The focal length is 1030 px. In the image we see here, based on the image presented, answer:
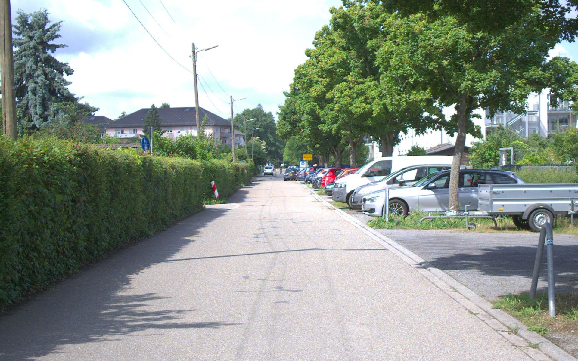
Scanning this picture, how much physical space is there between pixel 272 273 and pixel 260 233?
28.5 ft

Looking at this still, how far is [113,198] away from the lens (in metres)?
15.6

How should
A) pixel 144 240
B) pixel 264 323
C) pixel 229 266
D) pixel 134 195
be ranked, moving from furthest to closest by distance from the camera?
1. pixel 144 240
2. pixel 134 195
3. pixel 229 266
4. pixel 264 323

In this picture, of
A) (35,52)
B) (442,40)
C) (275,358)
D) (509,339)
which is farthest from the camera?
(35,52)

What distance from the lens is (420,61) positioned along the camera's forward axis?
980 inches

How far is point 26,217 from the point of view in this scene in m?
10.2

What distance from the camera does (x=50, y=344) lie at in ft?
28.1

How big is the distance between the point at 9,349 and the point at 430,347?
11.4ft

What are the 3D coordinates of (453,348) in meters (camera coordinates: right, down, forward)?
(1.39, 1.43, 8.62)

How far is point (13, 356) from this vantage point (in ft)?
26.4

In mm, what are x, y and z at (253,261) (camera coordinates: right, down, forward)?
(-515, 1290, 15858)

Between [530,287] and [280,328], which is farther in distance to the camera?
[530,287]

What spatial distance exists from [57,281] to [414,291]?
4324 mm

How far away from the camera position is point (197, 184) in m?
30.6

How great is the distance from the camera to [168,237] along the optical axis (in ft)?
69.2

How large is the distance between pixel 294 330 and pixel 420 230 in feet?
49.4

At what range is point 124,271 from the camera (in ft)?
46.2

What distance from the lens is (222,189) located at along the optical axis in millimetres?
44014

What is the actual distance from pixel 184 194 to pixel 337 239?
24.2ft

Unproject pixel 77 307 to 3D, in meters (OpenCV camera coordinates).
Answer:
(-2.18, 1.34, 10.71)

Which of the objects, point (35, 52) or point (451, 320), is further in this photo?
point (35, 52)

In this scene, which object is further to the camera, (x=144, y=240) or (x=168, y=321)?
(x=144, y=240)

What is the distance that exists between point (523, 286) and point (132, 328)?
213 inches
